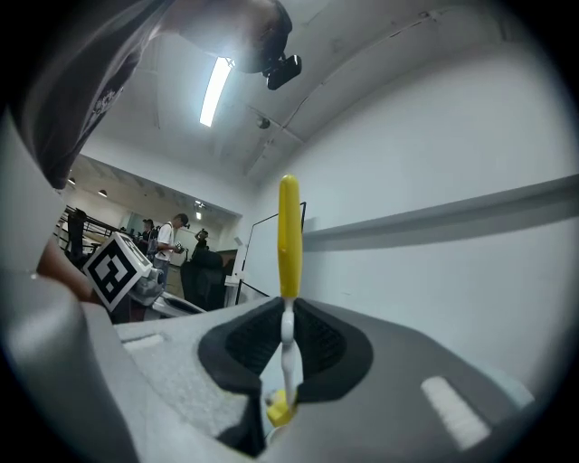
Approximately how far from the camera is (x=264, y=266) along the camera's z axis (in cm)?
163.8

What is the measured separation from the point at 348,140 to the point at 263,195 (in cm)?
217.8

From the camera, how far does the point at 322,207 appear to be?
1375mm

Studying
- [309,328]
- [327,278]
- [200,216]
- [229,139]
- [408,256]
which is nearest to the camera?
[309,328]

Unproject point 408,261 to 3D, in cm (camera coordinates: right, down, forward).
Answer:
(80.7, 21.9, 75.0)

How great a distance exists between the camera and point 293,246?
91mm

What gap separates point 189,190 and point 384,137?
3.617 m

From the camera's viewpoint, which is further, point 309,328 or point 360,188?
point 360,188

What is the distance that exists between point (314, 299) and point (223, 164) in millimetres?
3674

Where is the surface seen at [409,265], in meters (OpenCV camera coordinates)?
(0.807, 0.242, 0.739)

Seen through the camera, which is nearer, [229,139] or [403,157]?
[403,157]

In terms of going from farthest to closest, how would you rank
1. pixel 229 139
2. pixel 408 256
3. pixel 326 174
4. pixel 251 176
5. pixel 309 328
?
pixel 251 176, pixel 229 139, pixel 326 174, pixel 408 256, pixel 309 328

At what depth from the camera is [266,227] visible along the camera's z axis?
6.403ft

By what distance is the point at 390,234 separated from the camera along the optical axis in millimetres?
911

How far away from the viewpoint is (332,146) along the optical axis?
1.533 meters

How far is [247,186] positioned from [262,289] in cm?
291.2

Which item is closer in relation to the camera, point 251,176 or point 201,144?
point 201,144

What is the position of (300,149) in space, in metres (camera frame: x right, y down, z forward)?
(0.185, -1.439, 2.237)

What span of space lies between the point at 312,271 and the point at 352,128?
1722 millimetres

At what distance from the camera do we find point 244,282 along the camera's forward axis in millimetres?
2020

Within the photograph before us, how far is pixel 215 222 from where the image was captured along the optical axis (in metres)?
4.602

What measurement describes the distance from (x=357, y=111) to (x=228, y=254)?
13.228ft

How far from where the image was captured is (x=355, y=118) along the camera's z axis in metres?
1.317
